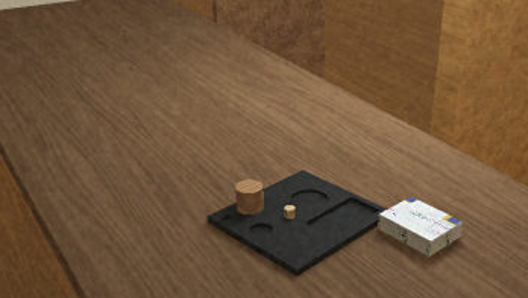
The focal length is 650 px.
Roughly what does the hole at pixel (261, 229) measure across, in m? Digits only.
0.030

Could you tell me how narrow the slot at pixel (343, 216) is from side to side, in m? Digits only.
0.050

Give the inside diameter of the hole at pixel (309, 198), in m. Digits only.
0.052

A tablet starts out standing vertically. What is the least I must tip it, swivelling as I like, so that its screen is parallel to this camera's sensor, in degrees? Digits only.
26

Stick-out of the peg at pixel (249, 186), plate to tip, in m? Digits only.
0.033

